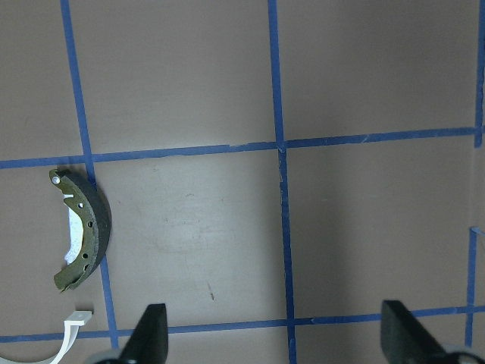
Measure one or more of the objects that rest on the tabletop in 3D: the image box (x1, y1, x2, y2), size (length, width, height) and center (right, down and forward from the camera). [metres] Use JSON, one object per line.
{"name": "dark curved brake shoe", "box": [49, 169, 111, 291], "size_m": [0.148, 0.065, 0.030], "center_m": [-0.199, 0.060, 0.443]}

